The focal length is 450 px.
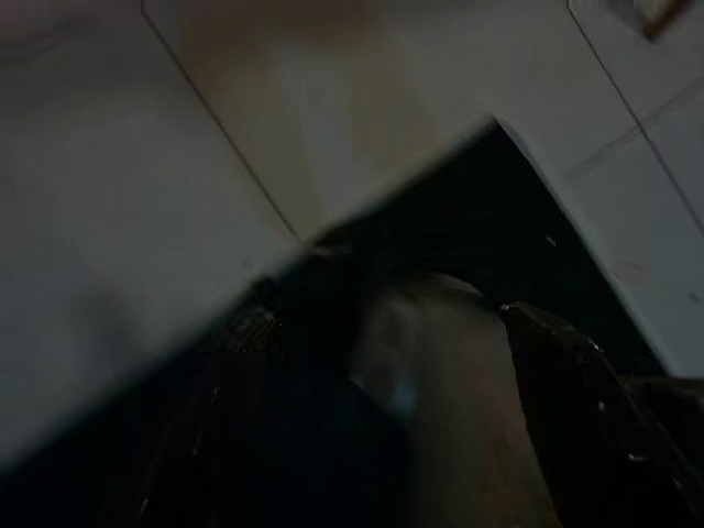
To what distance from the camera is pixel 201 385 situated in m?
0.078

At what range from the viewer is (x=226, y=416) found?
78mm

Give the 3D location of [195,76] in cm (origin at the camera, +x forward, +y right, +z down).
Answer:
(58.1, -20.9, -24.3)

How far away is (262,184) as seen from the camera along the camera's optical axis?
0.591 metres

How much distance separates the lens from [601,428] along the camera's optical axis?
71 mm

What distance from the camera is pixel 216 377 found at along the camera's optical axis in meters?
0.080

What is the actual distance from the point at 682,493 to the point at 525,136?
27.11 inches

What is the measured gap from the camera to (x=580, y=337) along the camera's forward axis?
8.6 centimetres

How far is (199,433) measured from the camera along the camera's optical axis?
0.070m

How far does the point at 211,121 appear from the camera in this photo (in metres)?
0.584

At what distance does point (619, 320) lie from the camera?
699 mm

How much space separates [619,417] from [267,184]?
22.06 inches

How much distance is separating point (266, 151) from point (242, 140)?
34 mm

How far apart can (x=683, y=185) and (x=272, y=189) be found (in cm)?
70.3

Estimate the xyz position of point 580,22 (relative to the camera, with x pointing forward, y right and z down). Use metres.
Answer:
(0.726, 0.366, -0.392)

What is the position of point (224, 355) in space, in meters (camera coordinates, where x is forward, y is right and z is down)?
(0.086, -0.025, 0.018)
